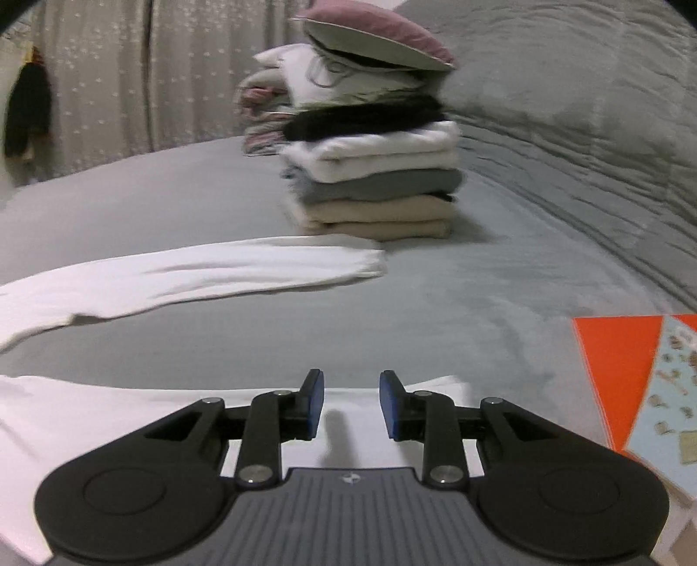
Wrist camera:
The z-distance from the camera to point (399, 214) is 0.367 m.
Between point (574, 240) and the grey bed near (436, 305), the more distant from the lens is point (574, 240).
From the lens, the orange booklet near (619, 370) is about 0.189 m away.
